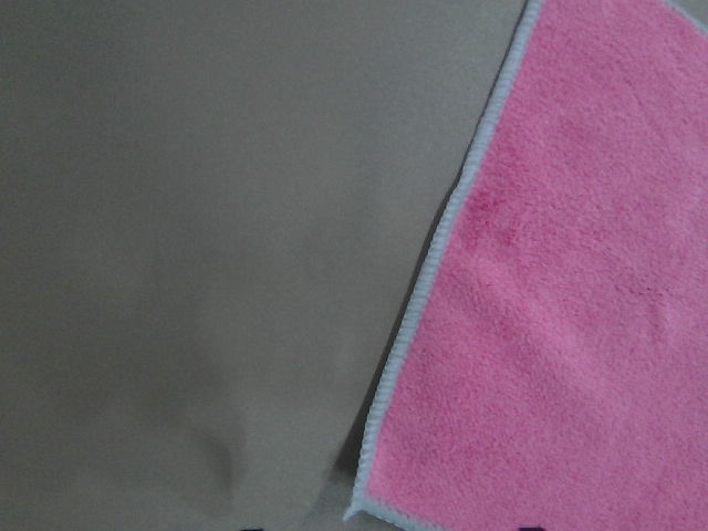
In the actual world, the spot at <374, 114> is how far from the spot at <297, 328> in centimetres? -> 8.0
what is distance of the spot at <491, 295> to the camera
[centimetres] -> 19.6
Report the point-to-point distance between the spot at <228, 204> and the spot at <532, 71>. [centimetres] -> 13.0
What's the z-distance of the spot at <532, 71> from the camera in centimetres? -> 20.2
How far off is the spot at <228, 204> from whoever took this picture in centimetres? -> 16.9
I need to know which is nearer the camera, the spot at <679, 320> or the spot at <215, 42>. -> spot at <215, 42>
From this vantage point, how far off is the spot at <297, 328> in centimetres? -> 17.6
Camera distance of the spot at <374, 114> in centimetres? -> 18.3
